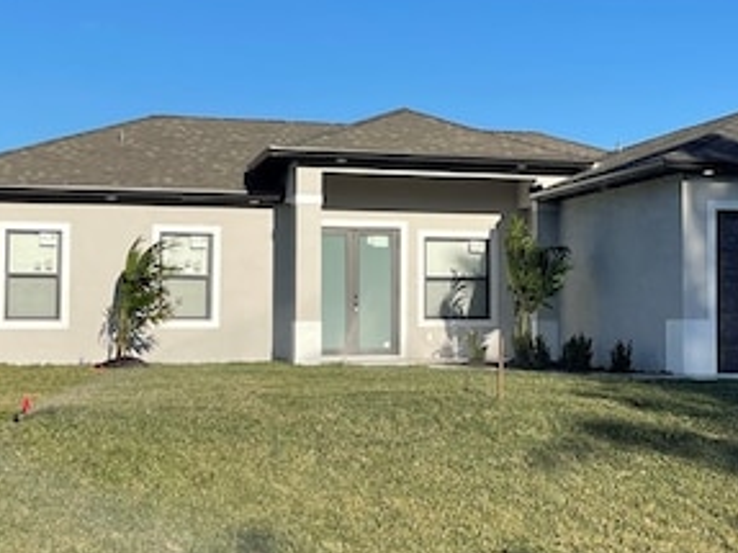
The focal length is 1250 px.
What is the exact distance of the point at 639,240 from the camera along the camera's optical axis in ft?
58.2

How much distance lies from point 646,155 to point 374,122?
488cm

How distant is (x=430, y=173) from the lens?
19666 millimetres

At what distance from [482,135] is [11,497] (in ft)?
46.0

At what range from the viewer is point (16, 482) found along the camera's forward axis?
9.26m

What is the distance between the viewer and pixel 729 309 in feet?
54.3

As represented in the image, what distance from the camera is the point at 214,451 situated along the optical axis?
33.5ft

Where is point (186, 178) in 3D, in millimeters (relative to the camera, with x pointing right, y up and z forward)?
(-3007, 1640, 21391)

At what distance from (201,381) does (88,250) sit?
6.09 metres

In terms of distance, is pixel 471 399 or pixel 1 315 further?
pixel 1 315

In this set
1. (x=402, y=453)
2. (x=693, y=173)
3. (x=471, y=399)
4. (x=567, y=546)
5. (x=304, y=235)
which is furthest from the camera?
(x=304, y=235)

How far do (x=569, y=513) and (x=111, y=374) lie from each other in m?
10.9

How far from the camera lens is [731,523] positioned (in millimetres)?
7907

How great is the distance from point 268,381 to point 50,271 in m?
6.81

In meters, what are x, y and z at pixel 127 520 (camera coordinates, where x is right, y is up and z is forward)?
(-1.52, -1.56, 8.28)

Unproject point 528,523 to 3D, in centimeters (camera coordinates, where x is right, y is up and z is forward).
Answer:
(103, -159, 799)

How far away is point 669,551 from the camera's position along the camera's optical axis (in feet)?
24.0

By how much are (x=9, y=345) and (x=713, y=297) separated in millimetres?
11277

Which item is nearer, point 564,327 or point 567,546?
point 567,546

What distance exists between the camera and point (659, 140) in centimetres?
2216

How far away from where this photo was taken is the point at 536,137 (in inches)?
928

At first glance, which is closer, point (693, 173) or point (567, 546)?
point (567, 546)

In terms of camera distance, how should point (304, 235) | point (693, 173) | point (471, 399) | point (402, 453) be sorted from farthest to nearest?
point (304, 235), point (693, 173), point (471, 399), point (402, 453)
